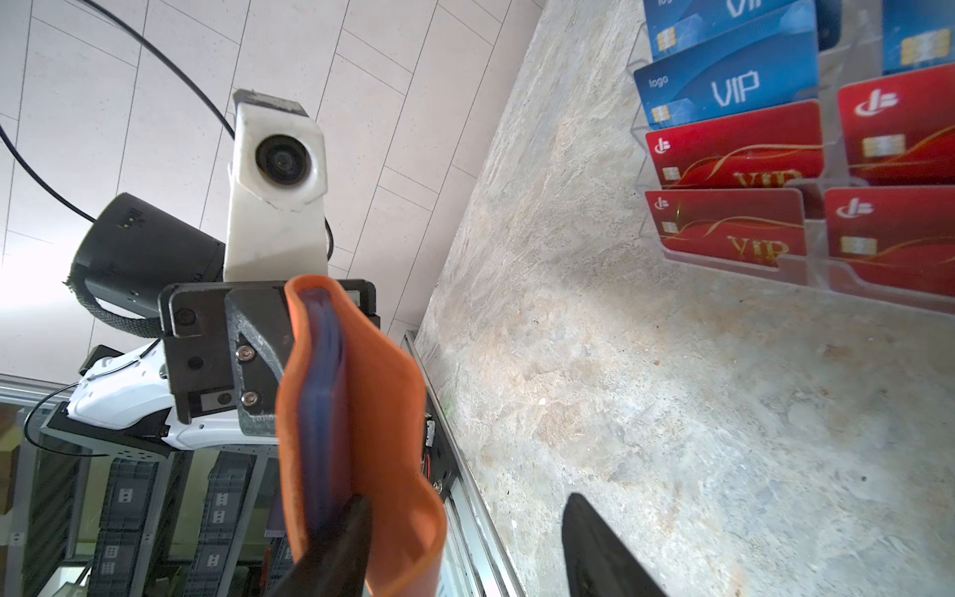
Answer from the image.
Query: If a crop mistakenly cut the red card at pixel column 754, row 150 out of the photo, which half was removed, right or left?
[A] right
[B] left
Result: [A] right
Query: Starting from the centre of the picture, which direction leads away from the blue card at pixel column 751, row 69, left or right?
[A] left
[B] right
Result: [A] left
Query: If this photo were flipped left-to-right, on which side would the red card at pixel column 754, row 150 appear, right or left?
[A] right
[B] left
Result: [B] left
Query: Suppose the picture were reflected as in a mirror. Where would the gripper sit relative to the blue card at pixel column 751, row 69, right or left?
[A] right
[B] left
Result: [A] right
